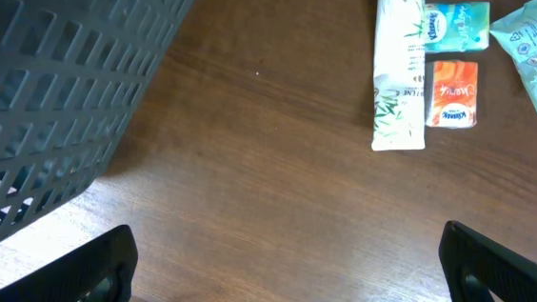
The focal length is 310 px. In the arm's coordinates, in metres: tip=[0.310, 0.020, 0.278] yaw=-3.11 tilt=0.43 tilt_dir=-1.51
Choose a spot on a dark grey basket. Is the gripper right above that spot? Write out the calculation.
Dark grey basket: at (70, 83)
Where the gripper would land: (293, 151)
Offset right in the image ≈ -0.162 m
Offset up in the image ≈ 0.063 m
Image right, in the arm's axes = (cos(yaw), sin(yaw)) = (cos(-3.11), sin(-3.11)) = (-1.000, -0.032)
Image up, in the arm's axes = (-sin(yaw), cos(yaw)) = (0.032, -1.000)
Move = offset right · image right + offset up · image up = -0.162 · (-1.000, -0.032) + 0.063 · (0.032, -1.000) = (0.164, -0.058) m
New position = tip + move = (0.310, 0.020) + (0.164, -0.058) = (0.474, -0.038) m
Length of the move = √(0.164² + (-0.058)²) = 0.174 m
Lined up (within 0.02 m)? 0.174 ≥ 0.02, so no
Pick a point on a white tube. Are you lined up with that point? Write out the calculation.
White tube: at (398, 64)
Where the gripper would land: (293, 151)
Offset right in the image ≈ 0.113 m
Offset up in the image ≈ 0.100 m
Image right, in the arm's axes = (cos(yaw), sin(yaw)) = (cos(-3.11), sin(-3.11)) = (-1.000, -0.032)
Image up, in the arm's axes = (-sin(yaw), cos(yaw)) = (0.032, -1.000)
Move = offset right · image right + offset up · image up = 0.113 · (-1.000, -0.032) + 0.100 · (0.032, -1.000) = (-0.110, -0.104) m
New position = tip + move = (0.310, 0.020) + (-0.110, -0.104) = (0.200, -0.084) m
Length of the move = √((-0.110)² + (-0.104)²) = 0.151 m
Lined up (within 0.02 m)? 0.151 ≥ 0.02, so no
